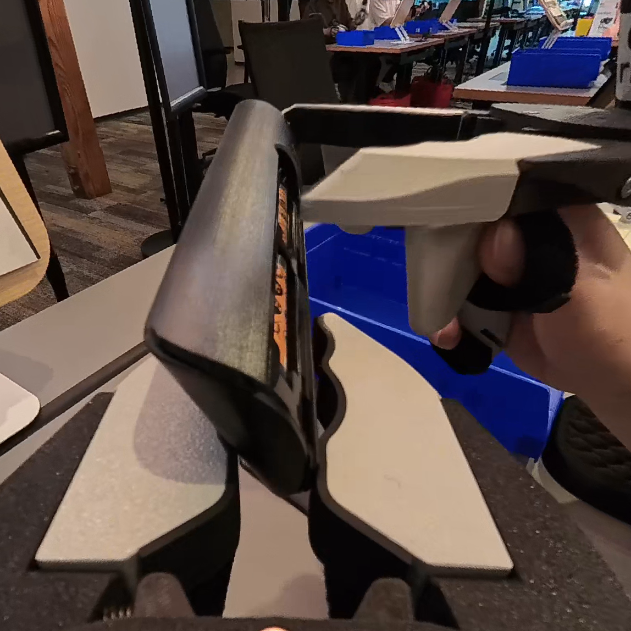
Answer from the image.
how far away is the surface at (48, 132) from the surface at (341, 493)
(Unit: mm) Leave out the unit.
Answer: 1014
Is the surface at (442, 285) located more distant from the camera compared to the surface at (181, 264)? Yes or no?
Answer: yes
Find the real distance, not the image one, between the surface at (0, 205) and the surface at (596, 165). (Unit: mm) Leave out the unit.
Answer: 379
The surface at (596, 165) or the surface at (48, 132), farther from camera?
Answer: surface at (48, 132)
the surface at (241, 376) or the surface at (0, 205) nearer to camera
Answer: surface at (241, 376)
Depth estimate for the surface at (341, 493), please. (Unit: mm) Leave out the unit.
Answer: 72
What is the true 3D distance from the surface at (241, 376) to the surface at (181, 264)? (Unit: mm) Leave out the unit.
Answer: 27
